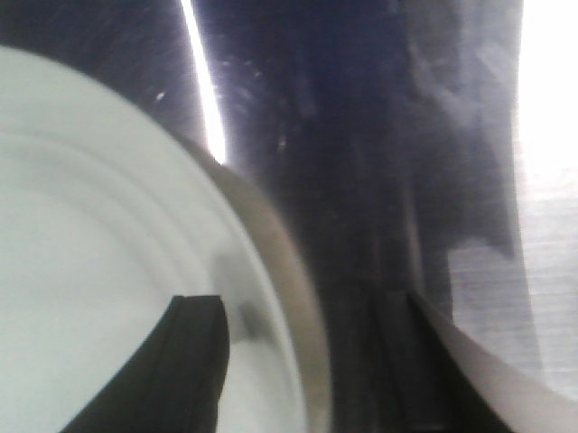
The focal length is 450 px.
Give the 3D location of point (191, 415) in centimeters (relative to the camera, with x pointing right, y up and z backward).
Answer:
(-1.6, -3.5, -7.4)

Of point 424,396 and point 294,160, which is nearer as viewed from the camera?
point 424,396

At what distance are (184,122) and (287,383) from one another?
3.46 inches

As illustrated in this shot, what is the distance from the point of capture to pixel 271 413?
134 millimetres

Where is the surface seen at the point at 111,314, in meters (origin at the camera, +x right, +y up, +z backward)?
(-0.056, -0.036, -0.145)

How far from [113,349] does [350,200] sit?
0.089 m

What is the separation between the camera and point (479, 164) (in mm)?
135

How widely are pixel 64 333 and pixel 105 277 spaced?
0.87 inches

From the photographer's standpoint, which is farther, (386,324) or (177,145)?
(177,145)

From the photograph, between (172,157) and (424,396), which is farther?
(172,157)

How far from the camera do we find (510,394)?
0.069 metres

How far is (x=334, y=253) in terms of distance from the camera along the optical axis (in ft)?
0.452

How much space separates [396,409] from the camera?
0.075 m

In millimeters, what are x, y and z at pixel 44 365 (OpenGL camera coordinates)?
(-78, -53, -147)

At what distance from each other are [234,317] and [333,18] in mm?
101

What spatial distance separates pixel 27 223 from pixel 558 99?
0.173 meters

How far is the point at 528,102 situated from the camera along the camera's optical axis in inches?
5.35

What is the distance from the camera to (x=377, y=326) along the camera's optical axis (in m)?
0.095

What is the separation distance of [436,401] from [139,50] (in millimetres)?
135

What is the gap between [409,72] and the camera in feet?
0.463

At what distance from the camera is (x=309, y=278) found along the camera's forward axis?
5.44 inches
